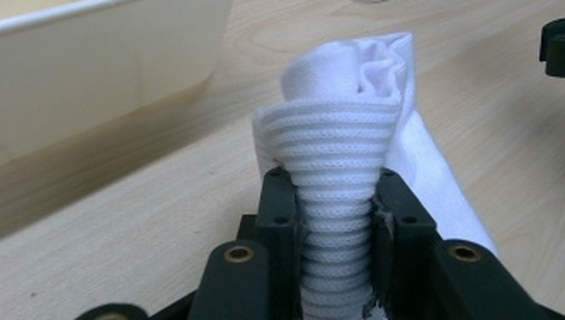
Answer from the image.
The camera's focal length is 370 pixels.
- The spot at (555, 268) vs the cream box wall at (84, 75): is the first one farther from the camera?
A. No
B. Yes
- B.
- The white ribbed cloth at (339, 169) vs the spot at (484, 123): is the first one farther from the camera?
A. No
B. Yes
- A.
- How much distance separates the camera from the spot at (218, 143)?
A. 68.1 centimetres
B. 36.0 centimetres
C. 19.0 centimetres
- C.
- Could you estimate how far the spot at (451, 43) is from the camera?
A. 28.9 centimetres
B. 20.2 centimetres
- A.
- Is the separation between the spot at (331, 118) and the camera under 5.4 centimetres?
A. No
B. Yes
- A.
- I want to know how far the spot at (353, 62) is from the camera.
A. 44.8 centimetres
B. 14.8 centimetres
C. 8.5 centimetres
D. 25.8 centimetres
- C.
